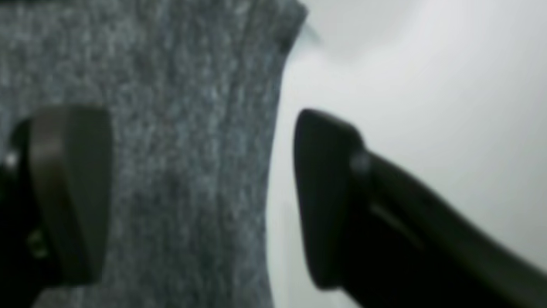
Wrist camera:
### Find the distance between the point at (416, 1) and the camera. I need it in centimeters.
19.1 centimeters

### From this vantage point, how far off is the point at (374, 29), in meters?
0.181 meters

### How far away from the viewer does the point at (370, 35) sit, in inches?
7.1 inches

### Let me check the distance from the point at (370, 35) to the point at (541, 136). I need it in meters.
0.095 meters

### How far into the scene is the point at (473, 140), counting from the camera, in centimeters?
19.6 centimeters

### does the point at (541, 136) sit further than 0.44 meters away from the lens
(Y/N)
N

